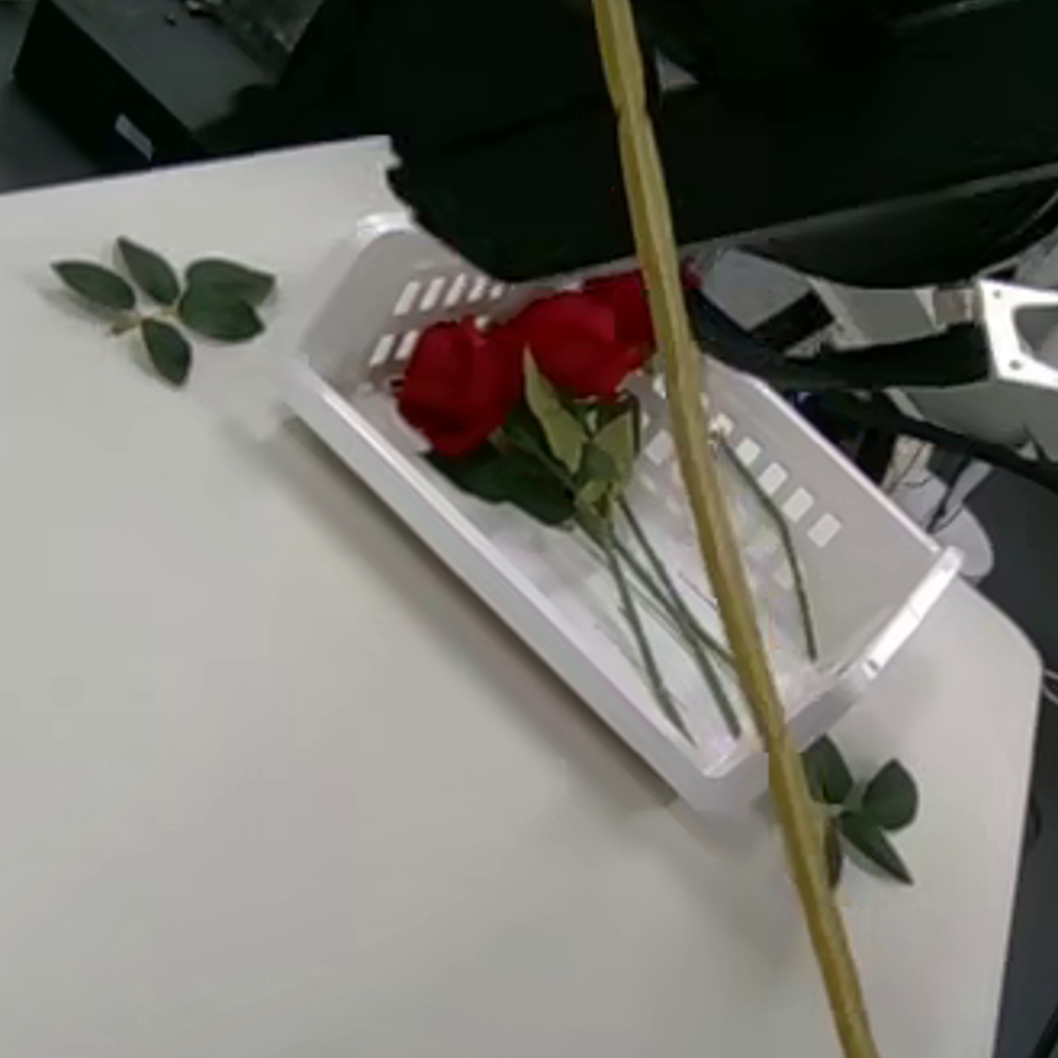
The span of the red bloom @ (461, 387) from edge to edge is 2.8 inches.
From the camera's viewpoint, the closer of the red bloom @ (461, 387) and the stem @ (811, 635) is the red bloom.
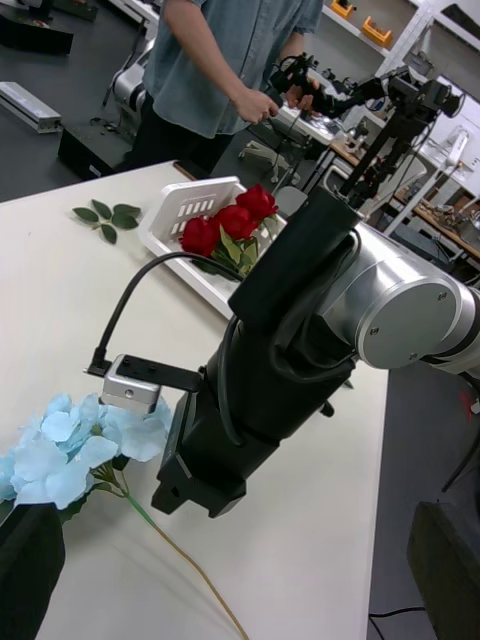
The span of the rose @ (237, 223) from edge to edge is 2.9 inches.
From the camera's viewpoint, the closer of the red bloom @ (257, 201) and the stem @ (134, 503) is the stem.
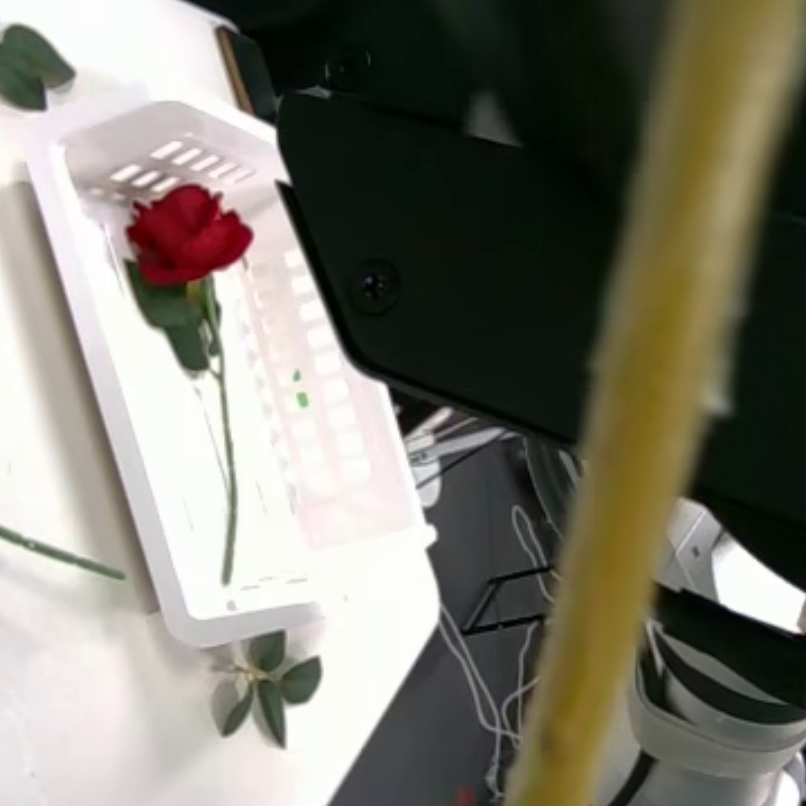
From the camera's viewpoint, the closer of the red bloom @ (187, 232) and the stem @ (93, 566) is the stem.
